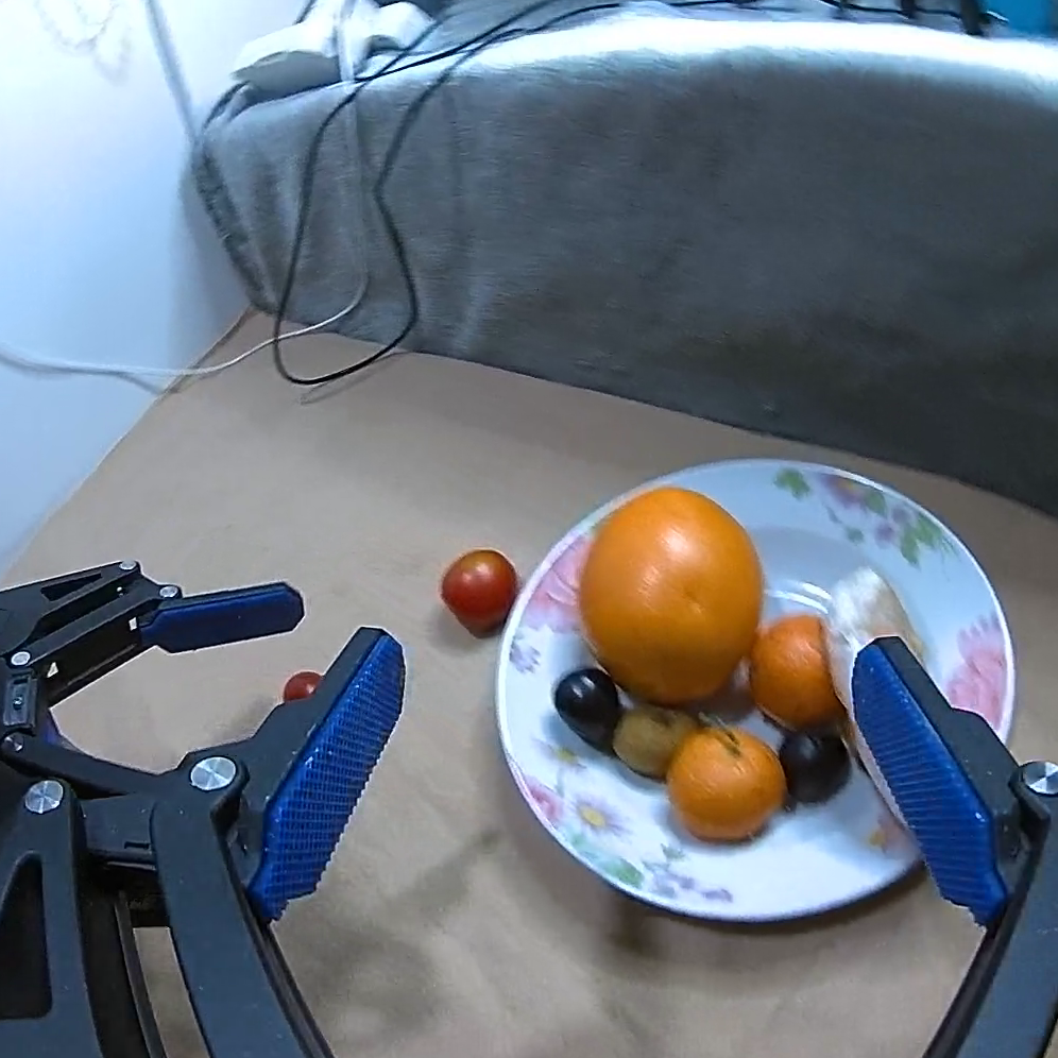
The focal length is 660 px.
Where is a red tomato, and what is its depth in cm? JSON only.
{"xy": [478, 587], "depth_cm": 25.6}
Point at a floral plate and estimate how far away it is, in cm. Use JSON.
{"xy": [832, 889], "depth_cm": 14.7}
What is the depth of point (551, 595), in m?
0.24
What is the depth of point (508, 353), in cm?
38.7
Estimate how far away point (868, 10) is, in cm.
29.5
